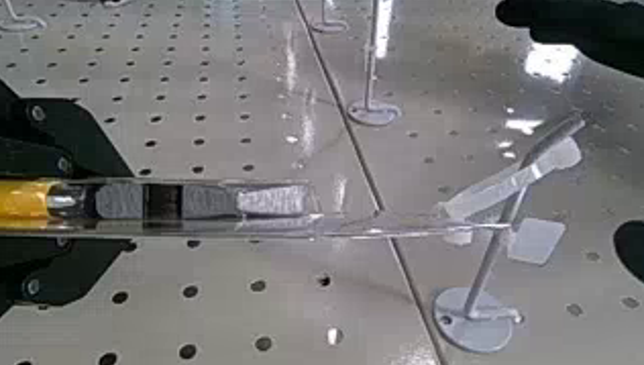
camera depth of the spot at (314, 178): 25.4 cm
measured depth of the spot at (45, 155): 9.8 cm
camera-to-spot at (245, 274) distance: 19.6 cm
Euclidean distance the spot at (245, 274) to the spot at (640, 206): 22.9 cm
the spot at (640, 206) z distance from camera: 25.6 cm
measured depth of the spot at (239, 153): 26.7 cm
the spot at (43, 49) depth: 36.2 cm
